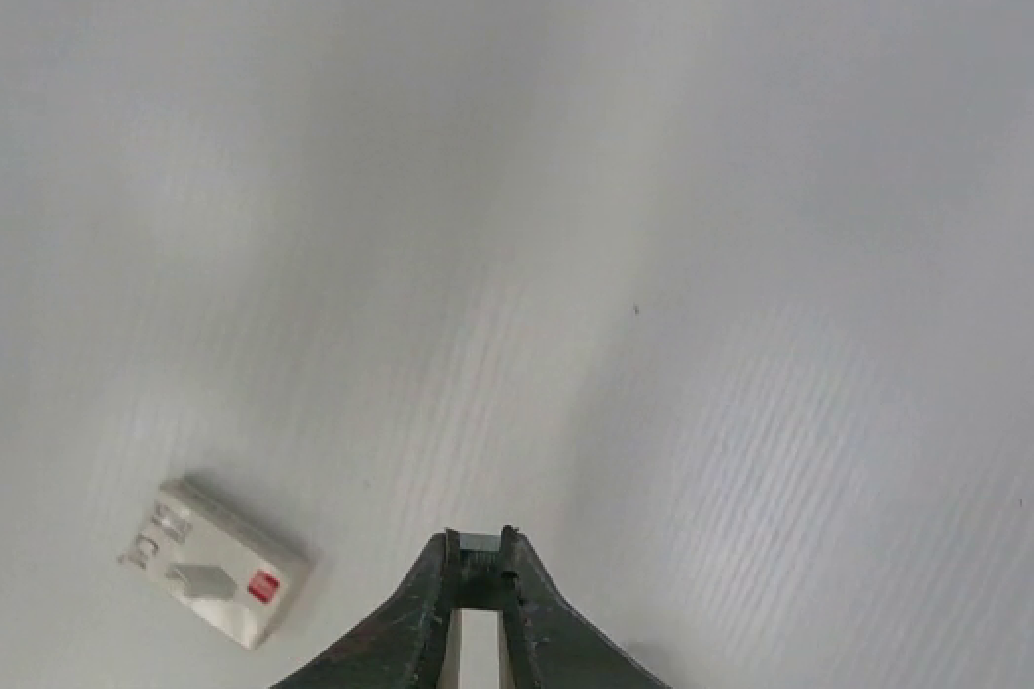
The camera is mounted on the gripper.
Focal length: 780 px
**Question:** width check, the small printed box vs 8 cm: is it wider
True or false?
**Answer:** False.

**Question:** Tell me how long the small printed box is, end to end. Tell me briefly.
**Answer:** Probably 5.1 cm.

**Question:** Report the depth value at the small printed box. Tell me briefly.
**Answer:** The depth is 24.2 cm.

